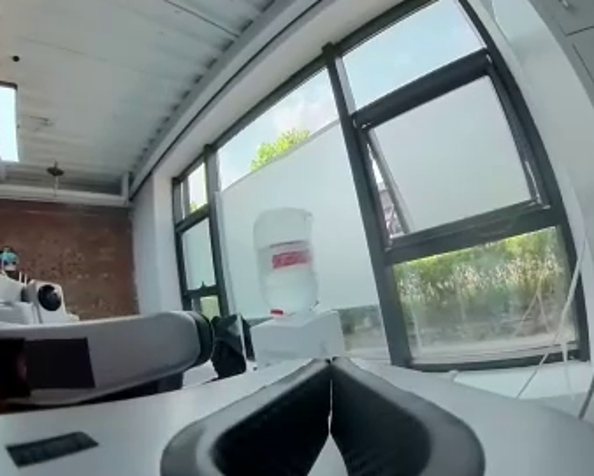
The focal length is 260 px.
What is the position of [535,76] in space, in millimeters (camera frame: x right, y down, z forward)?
(785, -548, 579)

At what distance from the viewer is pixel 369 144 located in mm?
1525

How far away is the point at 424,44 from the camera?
1.276 m

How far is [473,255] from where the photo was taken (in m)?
1.163

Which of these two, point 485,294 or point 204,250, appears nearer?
point 485,294

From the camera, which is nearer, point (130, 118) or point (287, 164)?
point (287, 164)

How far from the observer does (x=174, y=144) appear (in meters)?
2.734

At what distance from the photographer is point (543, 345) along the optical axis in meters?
0.911

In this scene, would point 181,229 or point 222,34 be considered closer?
point 222,34

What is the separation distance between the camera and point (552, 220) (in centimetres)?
82.5

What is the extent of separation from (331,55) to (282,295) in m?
1.669

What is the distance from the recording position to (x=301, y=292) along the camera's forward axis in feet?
3.643

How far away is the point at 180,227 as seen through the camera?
10.343 ft

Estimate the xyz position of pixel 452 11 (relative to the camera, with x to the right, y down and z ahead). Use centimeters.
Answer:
(91.0, -140.6, 112.2)

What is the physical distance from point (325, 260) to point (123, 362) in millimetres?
1680

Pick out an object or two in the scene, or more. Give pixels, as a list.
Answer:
- window (470, 178)

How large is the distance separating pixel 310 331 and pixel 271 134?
67.65 inches

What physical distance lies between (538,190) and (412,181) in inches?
26.58
